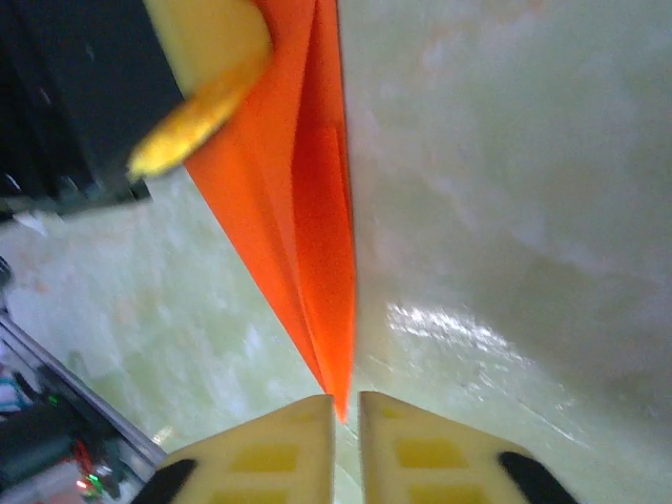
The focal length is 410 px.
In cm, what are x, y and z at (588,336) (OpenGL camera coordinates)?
(5.8, -2.0, -9.4)

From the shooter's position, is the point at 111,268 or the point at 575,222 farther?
the point at 111,268

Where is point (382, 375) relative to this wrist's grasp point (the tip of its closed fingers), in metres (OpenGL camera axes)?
(0.013, -0.005, -0.045)

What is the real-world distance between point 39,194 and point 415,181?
10.9cm

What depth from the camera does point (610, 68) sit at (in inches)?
3.21

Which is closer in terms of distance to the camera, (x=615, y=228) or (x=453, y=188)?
(x=615, y=228)

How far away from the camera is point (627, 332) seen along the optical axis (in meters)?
0.089

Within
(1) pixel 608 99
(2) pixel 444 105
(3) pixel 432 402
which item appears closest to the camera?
(1) pixel 608 99

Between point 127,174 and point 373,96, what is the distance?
0.077 m

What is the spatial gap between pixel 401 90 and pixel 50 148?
4.03 inches

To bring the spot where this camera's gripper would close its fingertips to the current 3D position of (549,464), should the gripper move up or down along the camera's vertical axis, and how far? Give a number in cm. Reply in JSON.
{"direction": "down", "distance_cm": 1.9}

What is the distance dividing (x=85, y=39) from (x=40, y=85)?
1.9 centimetres

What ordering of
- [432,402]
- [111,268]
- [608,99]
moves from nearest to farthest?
[608,99], [432,402], [111,268]

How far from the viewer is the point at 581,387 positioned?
98 mm

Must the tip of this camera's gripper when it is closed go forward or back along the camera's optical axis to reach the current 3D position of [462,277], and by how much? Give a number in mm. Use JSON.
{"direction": "forward", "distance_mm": 19}

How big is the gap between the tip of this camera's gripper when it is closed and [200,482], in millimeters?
41

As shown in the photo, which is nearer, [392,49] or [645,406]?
[645,406]

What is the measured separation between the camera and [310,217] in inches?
5.46

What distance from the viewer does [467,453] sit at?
65mm

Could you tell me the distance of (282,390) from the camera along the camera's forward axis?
17.6 cm

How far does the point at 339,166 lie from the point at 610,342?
0.281ft

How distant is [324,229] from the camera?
0.447ft

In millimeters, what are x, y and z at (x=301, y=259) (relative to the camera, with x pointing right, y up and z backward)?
(-13, -3, -144)

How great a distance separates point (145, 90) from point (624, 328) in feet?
0.433

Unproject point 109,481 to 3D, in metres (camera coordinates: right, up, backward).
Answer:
(-0.201, -0.201, -0.355)

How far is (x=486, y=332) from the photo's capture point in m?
0.110

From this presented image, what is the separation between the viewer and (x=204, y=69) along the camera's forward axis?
0.113 m
